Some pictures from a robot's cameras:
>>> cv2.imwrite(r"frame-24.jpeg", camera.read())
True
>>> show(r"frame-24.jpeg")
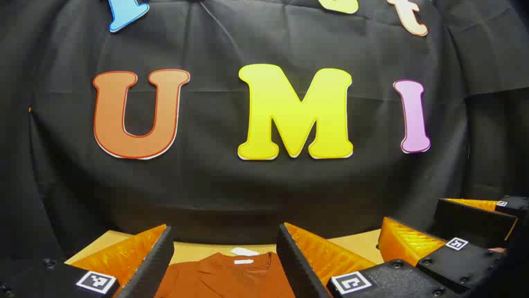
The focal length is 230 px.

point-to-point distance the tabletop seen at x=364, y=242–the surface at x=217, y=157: 0.606 m
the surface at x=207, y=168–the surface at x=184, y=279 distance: 0.352 m
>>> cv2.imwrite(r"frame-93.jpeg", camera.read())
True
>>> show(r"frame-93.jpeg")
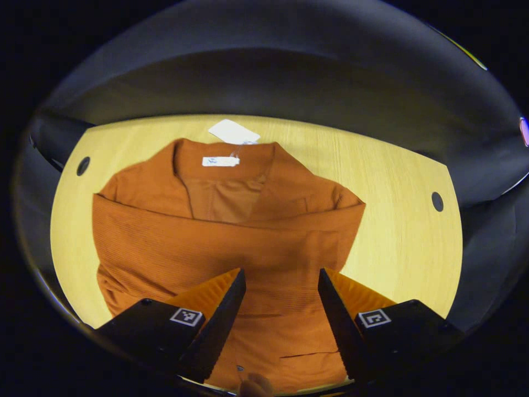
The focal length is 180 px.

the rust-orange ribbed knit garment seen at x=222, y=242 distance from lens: 0.203 m
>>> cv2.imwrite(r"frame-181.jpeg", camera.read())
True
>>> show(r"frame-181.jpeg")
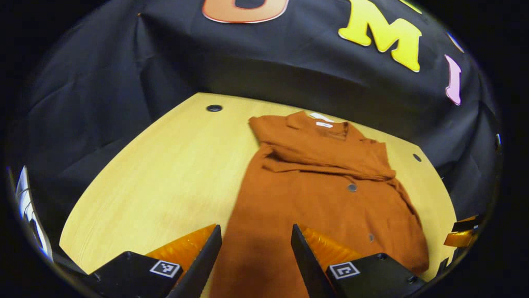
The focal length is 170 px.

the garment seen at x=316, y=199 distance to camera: 0.246 m
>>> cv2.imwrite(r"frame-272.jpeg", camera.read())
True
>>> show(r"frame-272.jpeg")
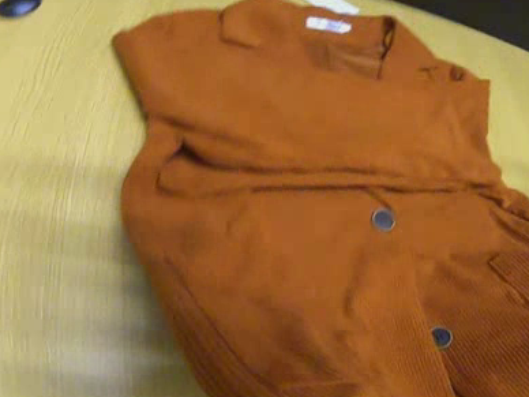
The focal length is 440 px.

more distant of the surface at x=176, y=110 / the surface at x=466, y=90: the surface at x=466, y=90
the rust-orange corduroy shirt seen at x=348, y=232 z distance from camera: 0.374 m
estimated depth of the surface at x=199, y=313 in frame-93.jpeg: 0.067 m
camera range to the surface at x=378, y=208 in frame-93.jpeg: 0.243 m
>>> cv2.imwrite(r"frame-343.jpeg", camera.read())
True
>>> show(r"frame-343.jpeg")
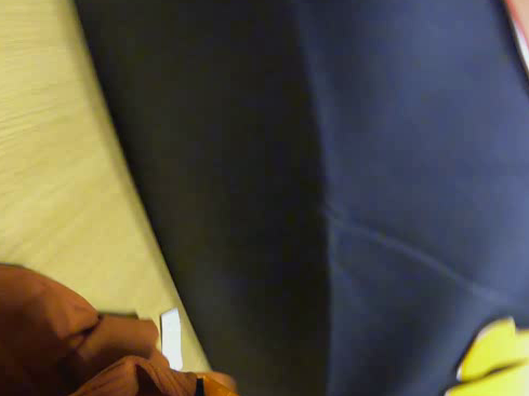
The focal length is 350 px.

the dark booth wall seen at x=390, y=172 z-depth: 0.228 m
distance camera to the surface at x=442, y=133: 0.207 m
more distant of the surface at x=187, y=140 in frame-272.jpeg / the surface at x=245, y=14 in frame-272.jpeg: the surface at x=245, y=14 in frame-272.jpeg
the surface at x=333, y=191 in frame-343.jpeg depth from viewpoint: 0.242 m
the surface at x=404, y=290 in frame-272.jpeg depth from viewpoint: 0.351 m
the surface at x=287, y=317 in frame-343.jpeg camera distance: 0.323 m
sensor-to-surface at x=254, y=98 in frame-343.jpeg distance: 0.224 m
